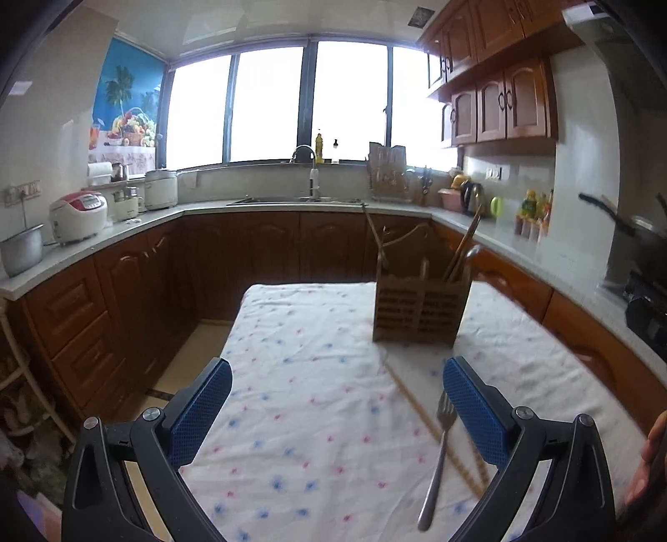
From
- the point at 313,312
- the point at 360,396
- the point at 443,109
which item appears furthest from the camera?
the point at 443,109

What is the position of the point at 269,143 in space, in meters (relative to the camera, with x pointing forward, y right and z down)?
(1.766, -0.538, -1.130)

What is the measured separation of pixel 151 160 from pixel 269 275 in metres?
1.578

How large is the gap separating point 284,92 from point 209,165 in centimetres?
84.5

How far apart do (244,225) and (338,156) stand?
0.974 m

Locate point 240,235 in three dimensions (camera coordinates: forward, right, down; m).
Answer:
(1.324, -0.532, -0.276)

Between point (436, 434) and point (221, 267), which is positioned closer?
point (436, 434)

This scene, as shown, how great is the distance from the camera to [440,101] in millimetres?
1488

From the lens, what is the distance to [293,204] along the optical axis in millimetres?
1272

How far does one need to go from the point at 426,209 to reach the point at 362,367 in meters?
1.382

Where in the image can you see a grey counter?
[124,225]

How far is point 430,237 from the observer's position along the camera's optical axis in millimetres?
393

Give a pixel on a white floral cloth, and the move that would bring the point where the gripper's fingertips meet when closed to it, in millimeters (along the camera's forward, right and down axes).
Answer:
(313, 375), offset (201, -33, 87)

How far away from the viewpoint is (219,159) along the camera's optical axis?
1776mm

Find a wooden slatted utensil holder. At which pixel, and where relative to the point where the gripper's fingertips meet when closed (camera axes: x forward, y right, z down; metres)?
(421, 311), offset (0.247, 0.129, 0.004)

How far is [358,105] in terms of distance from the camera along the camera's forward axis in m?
1.658

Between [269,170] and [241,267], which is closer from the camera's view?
[241,267]

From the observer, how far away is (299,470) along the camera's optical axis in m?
0.200

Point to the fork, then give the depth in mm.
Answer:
(438, 454), 214 mm

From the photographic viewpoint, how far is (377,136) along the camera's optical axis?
5.793 ft

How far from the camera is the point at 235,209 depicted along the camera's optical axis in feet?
4.136
